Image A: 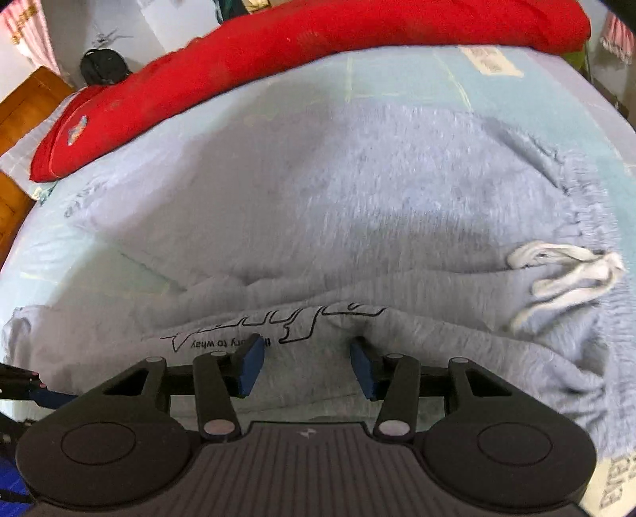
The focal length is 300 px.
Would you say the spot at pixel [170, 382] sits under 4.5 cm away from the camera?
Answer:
nope
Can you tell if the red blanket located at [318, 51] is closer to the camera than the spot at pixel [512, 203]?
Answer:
nope
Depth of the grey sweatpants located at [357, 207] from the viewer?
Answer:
around 23.6 cm
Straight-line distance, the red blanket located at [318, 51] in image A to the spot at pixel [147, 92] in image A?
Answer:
around 38.7 cm
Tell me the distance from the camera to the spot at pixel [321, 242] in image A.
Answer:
around 22.8 cm
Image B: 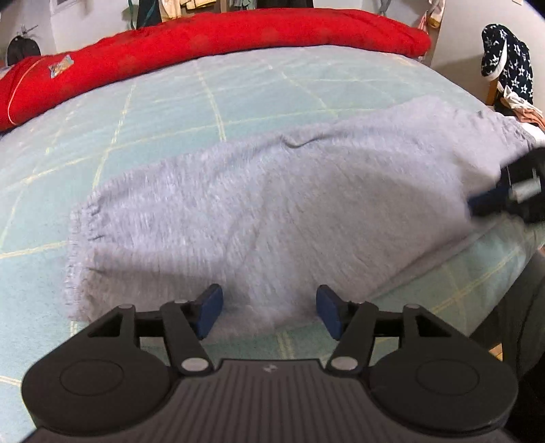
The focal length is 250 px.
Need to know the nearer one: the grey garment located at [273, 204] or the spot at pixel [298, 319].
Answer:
the spot at pixel [298, 319]
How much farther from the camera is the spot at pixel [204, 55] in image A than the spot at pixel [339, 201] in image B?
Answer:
21.8 cm
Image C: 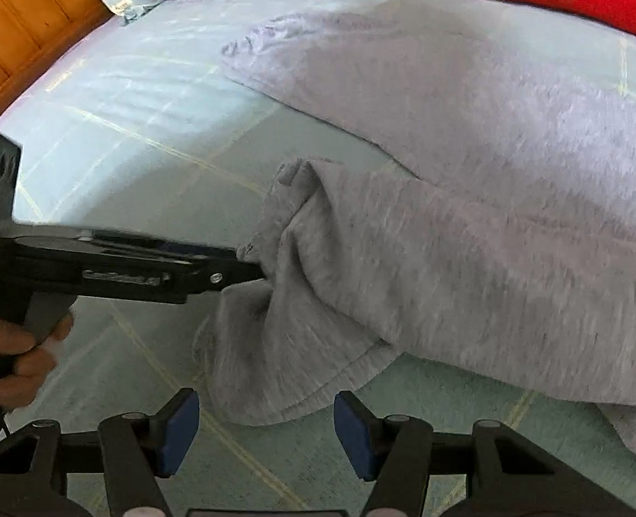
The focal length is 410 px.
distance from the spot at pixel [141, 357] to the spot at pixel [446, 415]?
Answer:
around 21.5 cm
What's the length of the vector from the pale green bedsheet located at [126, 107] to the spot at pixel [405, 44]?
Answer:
around 39.8 cm
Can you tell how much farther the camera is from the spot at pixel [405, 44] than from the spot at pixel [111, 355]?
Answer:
around 12.9 cm
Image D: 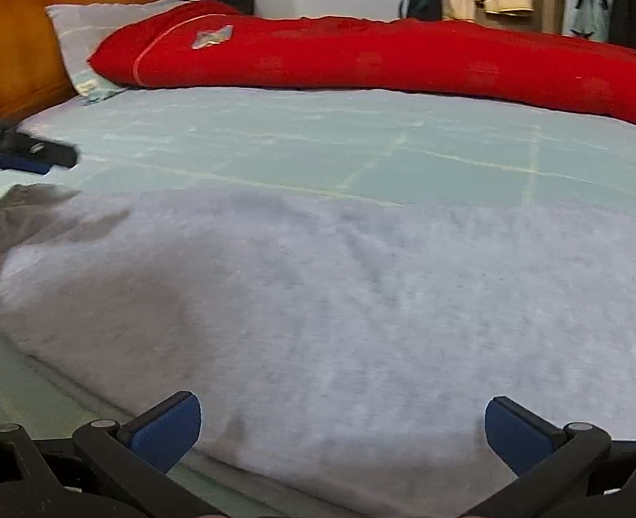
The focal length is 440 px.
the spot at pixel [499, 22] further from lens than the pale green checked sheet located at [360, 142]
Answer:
yep
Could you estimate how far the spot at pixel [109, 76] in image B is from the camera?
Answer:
around 48.1 cm
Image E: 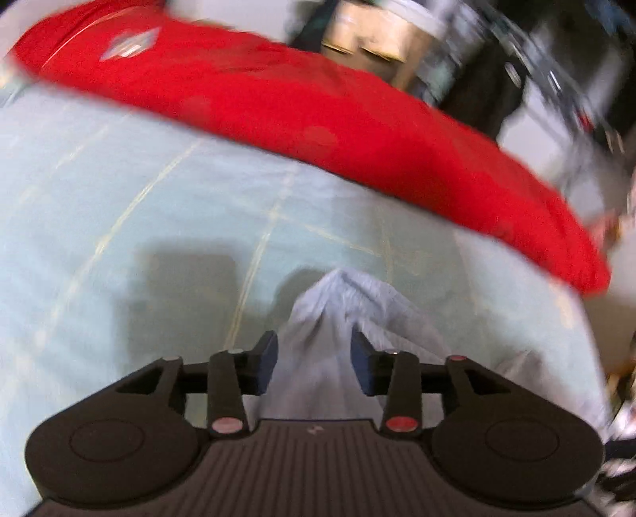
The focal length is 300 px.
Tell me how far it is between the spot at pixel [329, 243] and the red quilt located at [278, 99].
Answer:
around 25.0 cm
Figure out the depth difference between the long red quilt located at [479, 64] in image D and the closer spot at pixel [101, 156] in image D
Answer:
around 9.0 cm
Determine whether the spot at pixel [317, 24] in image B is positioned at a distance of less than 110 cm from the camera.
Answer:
yep
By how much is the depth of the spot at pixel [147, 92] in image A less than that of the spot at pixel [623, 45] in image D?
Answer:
65.4 cm
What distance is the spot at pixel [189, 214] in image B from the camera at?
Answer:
around 19.4 cm
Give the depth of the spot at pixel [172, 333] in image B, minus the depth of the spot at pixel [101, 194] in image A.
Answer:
-37.0 cm
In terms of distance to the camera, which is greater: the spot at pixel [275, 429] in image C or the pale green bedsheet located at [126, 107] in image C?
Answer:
the pale green bedsheet located at [126, 107] in image C
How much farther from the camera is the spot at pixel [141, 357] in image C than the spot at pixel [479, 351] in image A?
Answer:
15.1 cm
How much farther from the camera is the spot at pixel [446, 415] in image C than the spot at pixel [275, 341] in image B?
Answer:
5.7 cm
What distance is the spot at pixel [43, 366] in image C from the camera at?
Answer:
around 18.9 cm
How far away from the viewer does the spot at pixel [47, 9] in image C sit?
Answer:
around 85.5 cm
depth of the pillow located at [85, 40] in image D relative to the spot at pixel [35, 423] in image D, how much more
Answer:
around 88.3 cm
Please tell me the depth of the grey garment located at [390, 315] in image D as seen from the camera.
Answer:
around 24.1 cm
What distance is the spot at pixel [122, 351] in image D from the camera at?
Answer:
around 23.4 cm
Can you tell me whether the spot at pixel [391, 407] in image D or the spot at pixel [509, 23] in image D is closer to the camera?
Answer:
the spot at pixel [391, 407] in image D
